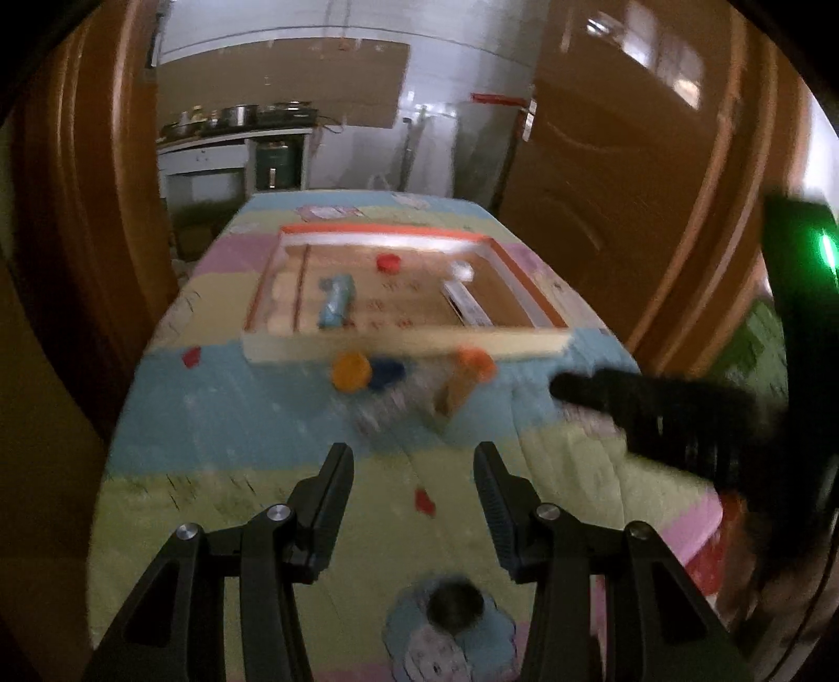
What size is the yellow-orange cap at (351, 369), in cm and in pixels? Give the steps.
Actual size ≈ 3.2 cm
Opposite edges: (351, 351), (351, 393)
Apparent size = 393 − 351 = 42 px
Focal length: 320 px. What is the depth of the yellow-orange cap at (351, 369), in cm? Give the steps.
Depth = focal length × actual size / apparent size = 320 × 3.2 / 42 = 24.4 cm
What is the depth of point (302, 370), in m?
0.24
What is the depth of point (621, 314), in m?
0.62
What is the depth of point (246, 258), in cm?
35.4
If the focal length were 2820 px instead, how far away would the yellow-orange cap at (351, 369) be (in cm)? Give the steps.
Depth = focal length × actual size / apparent size = 2820 × 3.2 / 42 = 214.9 cm
